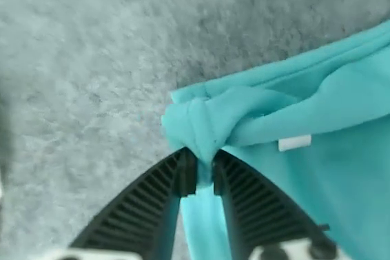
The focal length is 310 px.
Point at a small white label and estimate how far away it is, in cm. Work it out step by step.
Location: (295, 143)
Edges: (278, 145), (311, 140)
Span in the image = √((311 − 278)² + (145 − 140)²) = 33 px
True span ≈ 1.6 cm
Depth = focal length × true span / span in the image = 310 × 1.6 / 33 = 15.0 cm
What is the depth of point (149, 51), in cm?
16.6
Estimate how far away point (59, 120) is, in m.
0.175
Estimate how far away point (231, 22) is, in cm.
15.9
